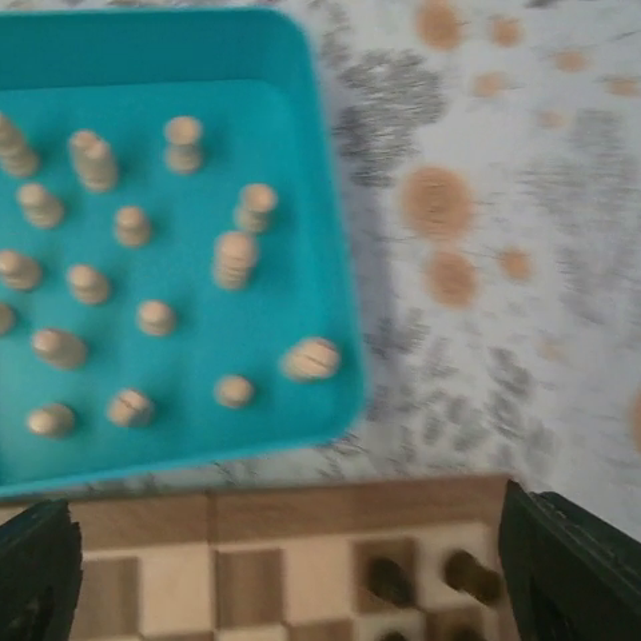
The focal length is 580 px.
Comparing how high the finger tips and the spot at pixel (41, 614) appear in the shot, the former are higher.
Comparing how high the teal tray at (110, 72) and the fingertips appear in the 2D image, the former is higher.
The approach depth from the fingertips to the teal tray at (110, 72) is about 22.3 centimetres.
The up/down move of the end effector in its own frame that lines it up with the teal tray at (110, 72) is 6.4 centimetres up.
